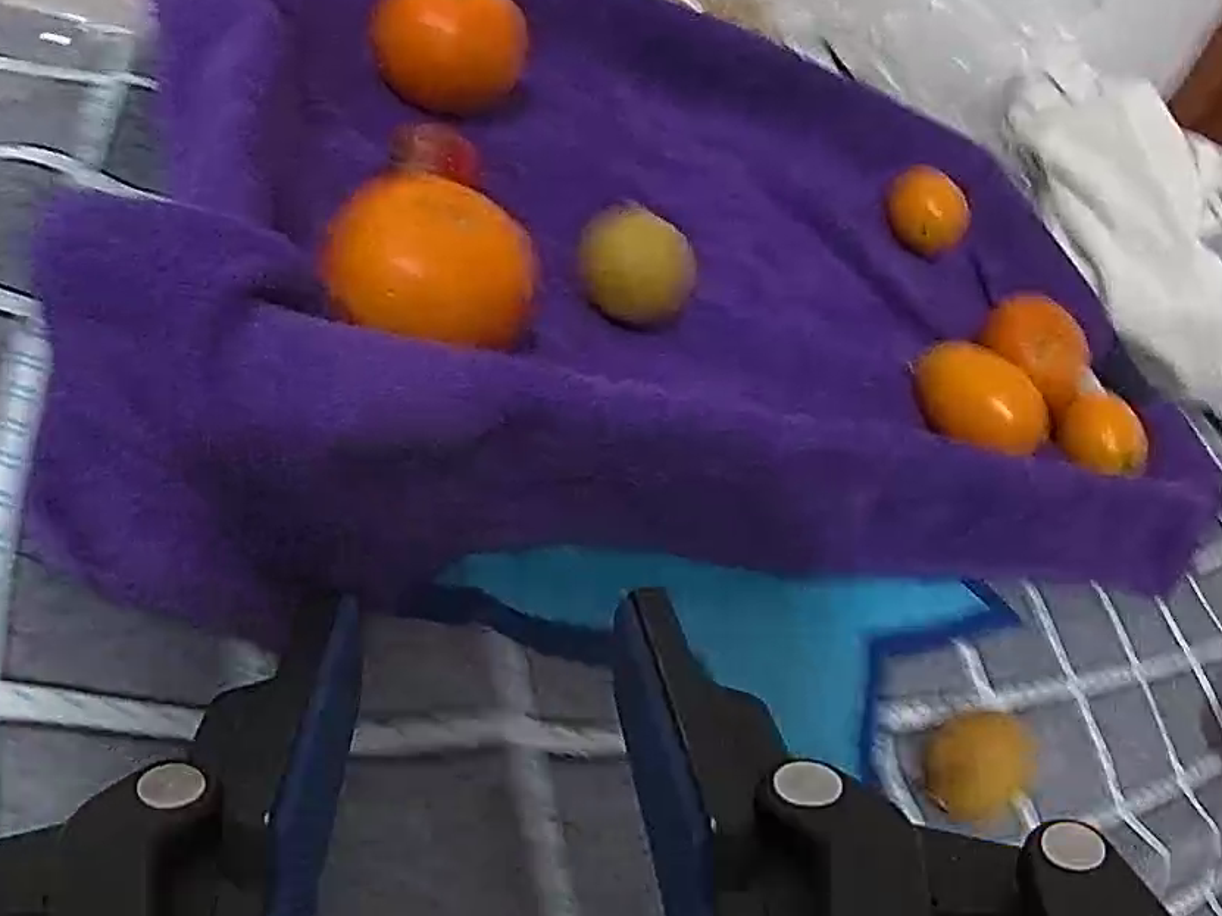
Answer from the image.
Considering only the image's vertical axis, to reach the purple towel at (x=236, y=449), which way does the small yellow-green fruit at (x=635, y=262) need to move?
Down.
If the small yellow-green fruit at (x=635, y=262) were pushed to the purple towel at (x=236, y=449), would it move closer to the viewer or farther from the viewer?
Closer.
The purple towel at (x=236, y=449): which way does the small yellow-green fruit at (x=635, y=262) have to move to get there, right or left?
Left.
